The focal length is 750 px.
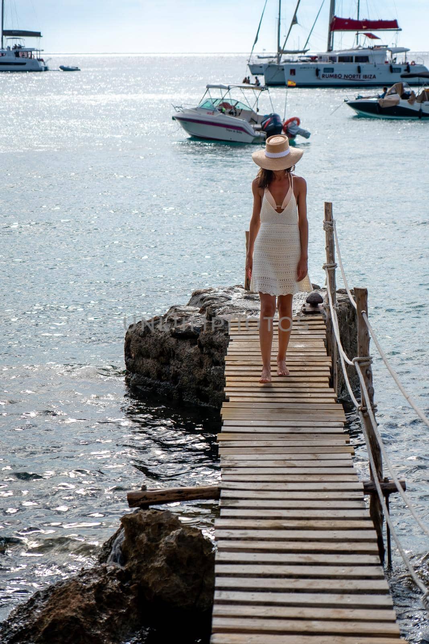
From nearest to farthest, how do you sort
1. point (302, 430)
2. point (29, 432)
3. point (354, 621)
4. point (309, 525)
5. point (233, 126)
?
point (354, 621) < point (309, 525) < point (302, 430) < point (29, 432) < point (233, 126)

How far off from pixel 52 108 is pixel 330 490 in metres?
76.8

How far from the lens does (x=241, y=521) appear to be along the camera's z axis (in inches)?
194

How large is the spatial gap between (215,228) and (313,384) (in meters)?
16.0

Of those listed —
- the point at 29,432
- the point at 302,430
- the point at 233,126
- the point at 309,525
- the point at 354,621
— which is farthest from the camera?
the point at 233,126

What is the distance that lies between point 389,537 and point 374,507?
10.8 inches

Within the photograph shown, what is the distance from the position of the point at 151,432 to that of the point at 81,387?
1802 mm

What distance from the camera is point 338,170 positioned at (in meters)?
34.6

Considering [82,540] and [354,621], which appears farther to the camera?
[82,540]

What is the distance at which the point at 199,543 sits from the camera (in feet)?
17.8

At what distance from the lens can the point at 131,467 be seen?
8094 millimetres

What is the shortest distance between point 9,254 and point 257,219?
13803mm

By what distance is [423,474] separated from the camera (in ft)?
25.9

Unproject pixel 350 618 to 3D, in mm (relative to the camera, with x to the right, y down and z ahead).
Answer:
(742, 1619, 4102)

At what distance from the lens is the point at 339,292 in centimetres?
1016

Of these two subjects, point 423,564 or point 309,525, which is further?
point 423,564

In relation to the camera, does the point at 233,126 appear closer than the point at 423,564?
No

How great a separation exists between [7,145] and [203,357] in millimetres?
39331

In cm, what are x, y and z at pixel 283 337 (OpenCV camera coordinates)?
(63, 14, 689)

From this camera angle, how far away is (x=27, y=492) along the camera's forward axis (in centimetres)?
759

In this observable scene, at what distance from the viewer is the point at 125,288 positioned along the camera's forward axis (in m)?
15.9

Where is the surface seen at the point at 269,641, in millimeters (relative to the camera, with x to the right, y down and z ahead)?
(290, 1682, 3959)

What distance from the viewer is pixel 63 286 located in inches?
632
